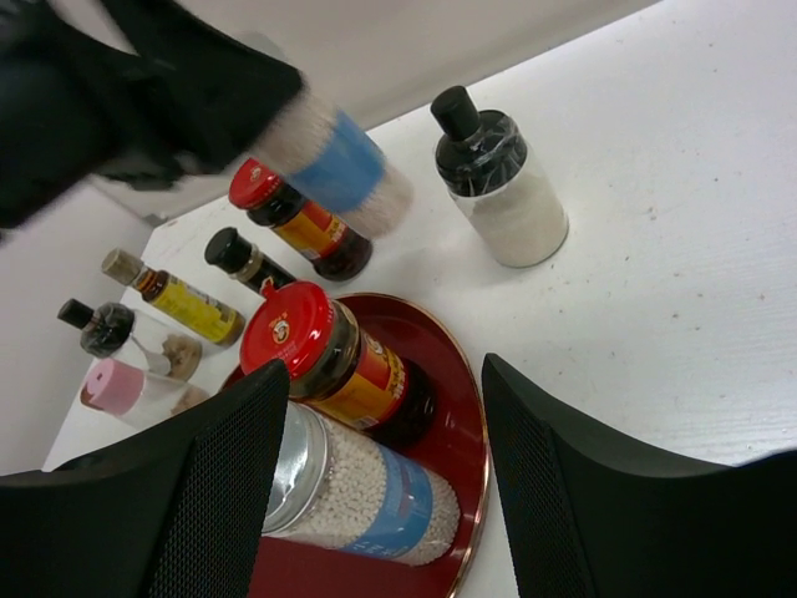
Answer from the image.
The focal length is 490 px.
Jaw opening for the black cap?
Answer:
5.2 cm
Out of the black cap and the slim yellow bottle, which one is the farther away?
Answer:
the slim yellow bottle
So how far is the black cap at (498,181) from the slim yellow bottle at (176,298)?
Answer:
34.6 cm
